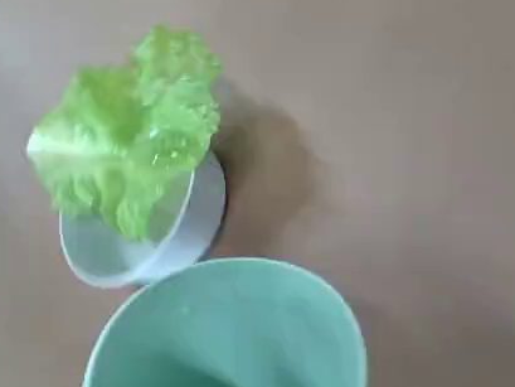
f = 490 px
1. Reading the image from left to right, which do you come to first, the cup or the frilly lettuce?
The frilly lettuce.
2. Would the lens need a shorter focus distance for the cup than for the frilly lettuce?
Yes.
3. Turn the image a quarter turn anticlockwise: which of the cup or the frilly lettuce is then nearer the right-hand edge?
The cup.
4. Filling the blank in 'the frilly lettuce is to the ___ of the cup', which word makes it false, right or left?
Right.
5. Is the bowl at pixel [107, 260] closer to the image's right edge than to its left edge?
No.
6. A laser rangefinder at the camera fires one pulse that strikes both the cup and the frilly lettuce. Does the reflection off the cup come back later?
No.
